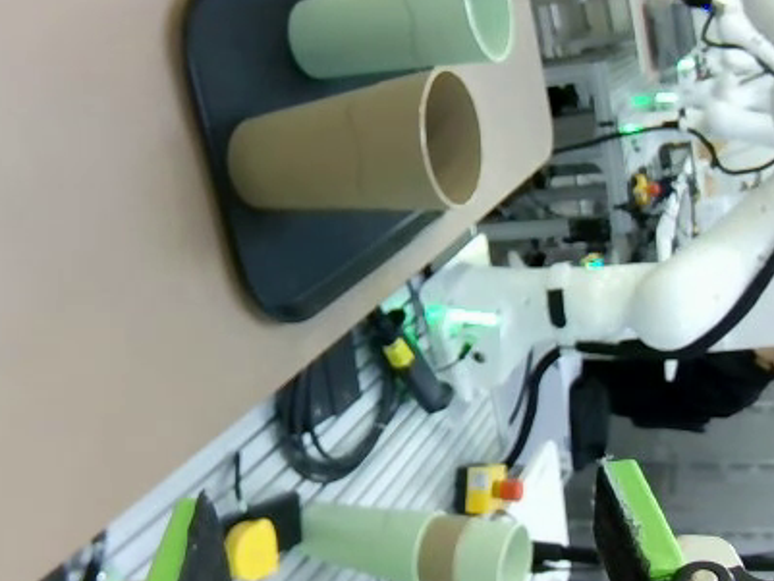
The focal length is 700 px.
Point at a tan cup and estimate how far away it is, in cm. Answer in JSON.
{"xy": [392, 143], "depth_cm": 39.4}
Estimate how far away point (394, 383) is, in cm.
91.4
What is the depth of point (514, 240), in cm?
275.0
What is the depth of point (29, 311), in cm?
34.4
